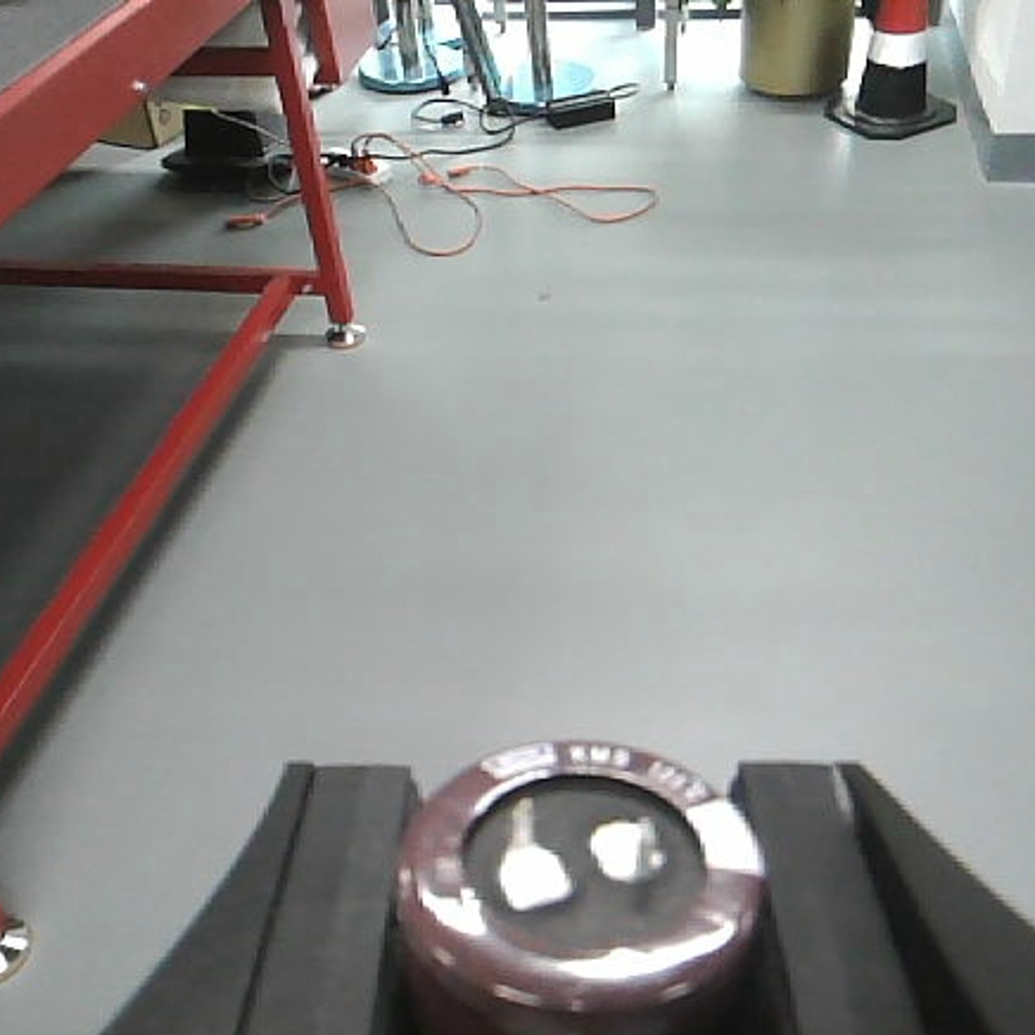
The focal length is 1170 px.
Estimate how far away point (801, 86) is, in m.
3.026
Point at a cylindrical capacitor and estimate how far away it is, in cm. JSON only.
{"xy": [580, 884], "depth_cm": 9.7}
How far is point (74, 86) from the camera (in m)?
1.322
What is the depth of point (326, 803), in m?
0.113
